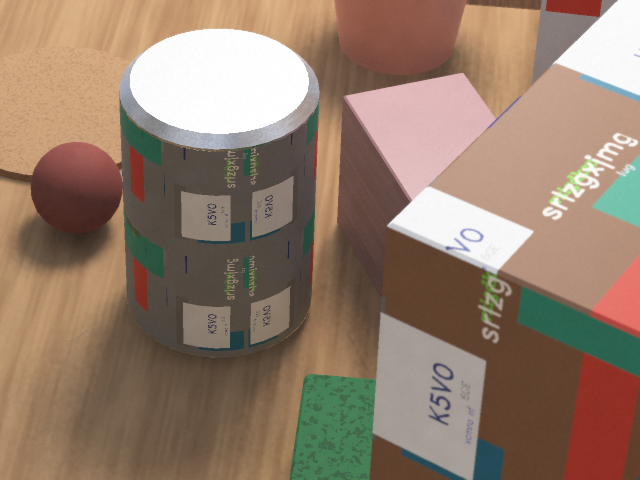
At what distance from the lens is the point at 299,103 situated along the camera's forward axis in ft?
2.448

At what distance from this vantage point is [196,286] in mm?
773

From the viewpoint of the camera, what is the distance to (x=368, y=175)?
0.814m

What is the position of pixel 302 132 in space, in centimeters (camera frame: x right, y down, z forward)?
(-0.6, -3.9, 74.7)

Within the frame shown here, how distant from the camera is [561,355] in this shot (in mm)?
396

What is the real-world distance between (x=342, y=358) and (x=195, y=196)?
101 millimetres

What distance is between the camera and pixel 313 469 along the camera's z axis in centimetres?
71.7

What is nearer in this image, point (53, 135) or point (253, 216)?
point (253, 216)

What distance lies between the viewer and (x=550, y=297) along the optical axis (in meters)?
0.389

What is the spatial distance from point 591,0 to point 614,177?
466 mm

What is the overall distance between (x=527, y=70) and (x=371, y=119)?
16.7cm

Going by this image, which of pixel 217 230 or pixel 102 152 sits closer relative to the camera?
pixel 217 230

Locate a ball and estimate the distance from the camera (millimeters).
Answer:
[76, 187], 831 millimeters

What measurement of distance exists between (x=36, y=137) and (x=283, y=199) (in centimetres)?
18.3

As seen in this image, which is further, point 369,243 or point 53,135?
point 53,135

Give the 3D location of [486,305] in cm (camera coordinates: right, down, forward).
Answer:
(3.2, 1.3, 40.0)

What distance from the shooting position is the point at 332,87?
0.942 m

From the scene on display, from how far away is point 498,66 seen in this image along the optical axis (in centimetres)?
95.9
